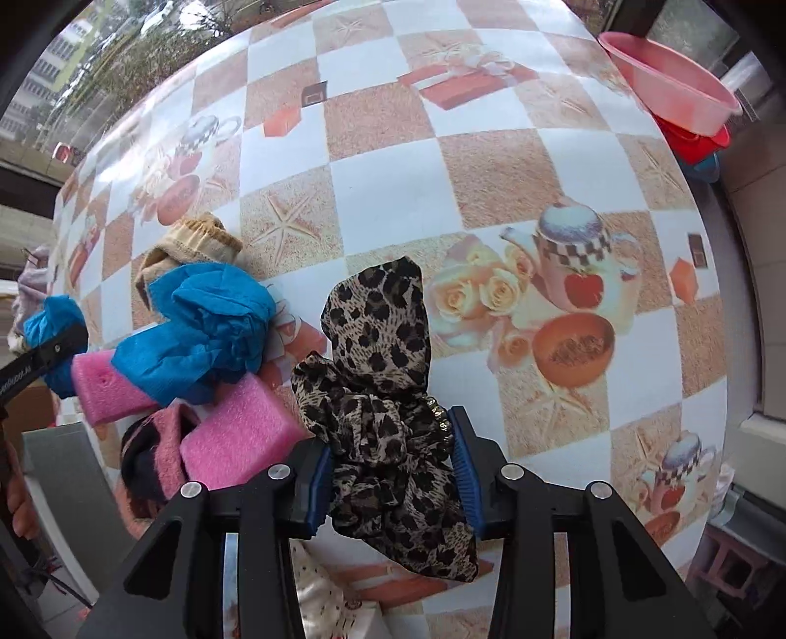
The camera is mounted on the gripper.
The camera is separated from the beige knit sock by 5.1 inches.
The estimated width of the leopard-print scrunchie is 1.7 inches.
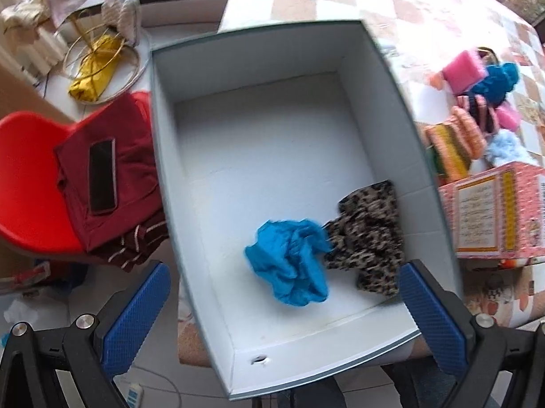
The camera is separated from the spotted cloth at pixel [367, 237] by 9.4 inches.
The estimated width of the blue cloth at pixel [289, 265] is 2.5 inches.
